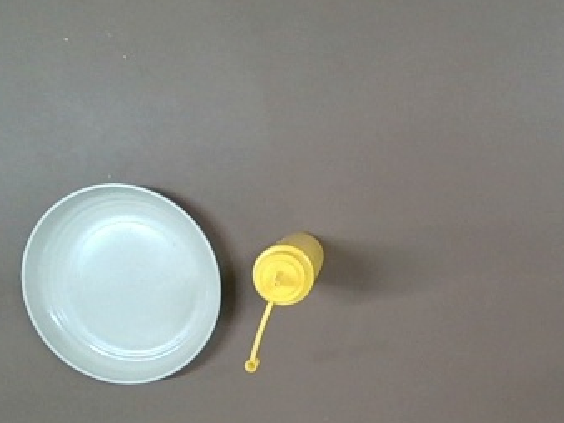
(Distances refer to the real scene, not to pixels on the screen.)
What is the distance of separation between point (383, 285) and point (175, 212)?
8.40 inches

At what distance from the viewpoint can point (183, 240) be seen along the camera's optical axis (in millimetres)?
655

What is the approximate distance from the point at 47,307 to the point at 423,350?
1.243 ft

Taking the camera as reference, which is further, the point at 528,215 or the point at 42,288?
the point at 42,288

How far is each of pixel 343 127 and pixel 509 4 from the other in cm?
19.1

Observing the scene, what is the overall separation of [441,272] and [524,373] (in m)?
0.135

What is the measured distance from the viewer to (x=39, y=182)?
27.06 inches

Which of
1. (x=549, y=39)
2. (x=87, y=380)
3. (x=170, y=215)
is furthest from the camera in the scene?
(x=87, y=380)

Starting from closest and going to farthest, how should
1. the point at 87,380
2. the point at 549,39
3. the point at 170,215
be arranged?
1. the point at 549,39
2. the point at 170,215
3. the point at 87,380

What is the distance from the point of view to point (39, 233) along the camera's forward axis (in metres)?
0.666

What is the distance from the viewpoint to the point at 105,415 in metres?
0.693

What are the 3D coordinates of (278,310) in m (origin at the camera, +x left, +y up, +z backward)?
(0.002, -0.100, -0.651)

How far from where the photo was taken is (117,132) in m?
0.669

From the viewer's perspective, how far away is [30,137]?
686 millimetres

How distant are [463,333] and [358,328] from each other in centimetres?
10.5

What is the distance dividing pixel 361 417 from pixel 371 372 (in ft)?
0.163

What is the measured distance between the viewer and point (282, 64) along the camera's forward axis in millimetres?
635

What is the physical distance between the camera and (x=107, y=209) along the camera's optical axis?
2.181 ft

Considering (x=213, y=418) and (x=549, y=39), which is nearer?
(x=549, y=39)

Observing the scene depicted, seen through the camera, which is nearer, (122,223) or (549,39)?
(549,39)

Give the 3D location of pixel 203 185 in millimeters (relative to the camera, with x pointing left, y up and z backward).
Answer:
(74, 24, -656)

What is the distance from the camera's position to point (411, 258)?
0.622 meters

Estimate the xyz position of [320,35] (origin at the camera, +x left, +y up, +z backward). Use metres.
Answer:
(-0.038, 0.164, -0.626)
